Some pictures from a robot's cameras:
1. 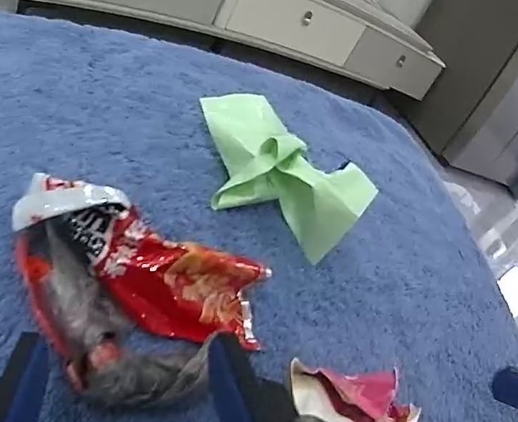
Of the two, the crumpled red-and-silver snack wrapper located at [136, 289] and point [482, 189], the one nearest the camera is the crumpled red-and-silver snack wrapper located at [136, 289].
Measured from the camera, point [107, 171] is 8.1 inches away.
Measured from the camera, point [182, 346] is 6.4 inches away.
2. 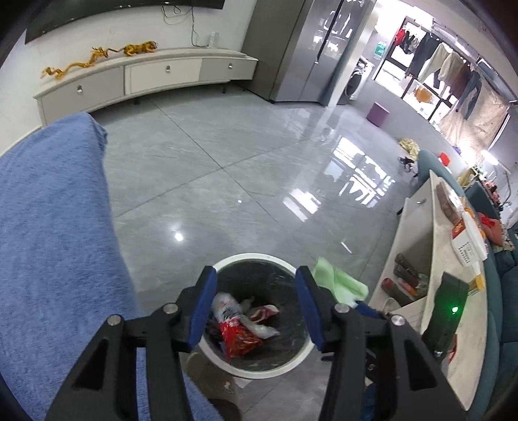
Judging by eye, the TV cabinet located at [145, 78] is 36.9 inches from the camera.
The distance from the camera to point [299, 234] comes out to 31.8 inches.
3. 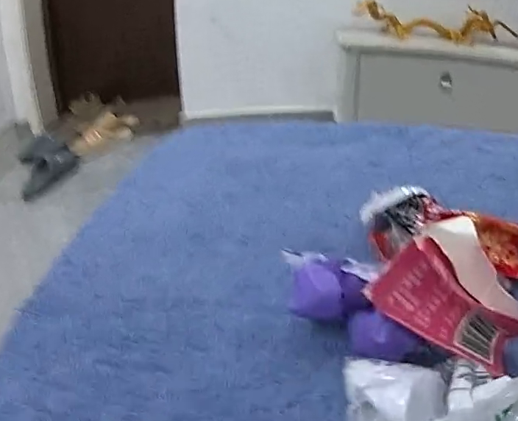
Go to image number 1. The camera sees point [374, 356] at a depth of 8.4 inches.
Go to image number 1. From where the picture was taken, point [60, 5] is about 46.1 inches away.
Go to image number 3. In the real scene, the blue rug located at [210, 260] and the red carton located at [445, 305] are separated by 5.9 inches, point to point.
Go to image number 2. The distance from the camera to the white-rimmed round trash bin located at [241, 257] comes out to 15.2 inches.
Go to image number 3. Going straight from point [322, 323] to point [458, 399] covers 4.0 inches.
